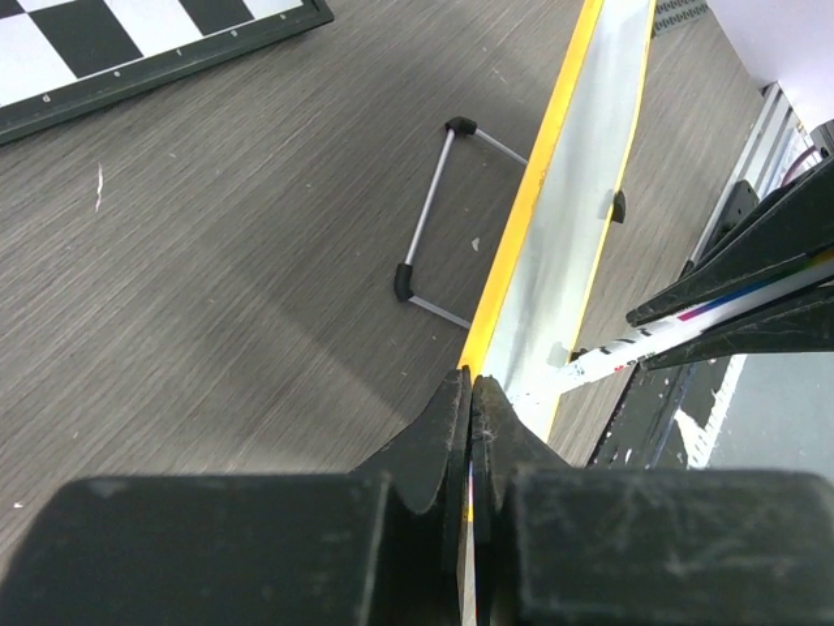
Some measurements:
Question: my fingertips and the chessboard at pixel <34, 61>, less than 20 centimetres apart? Reply YES or NO.
Answer: NO.

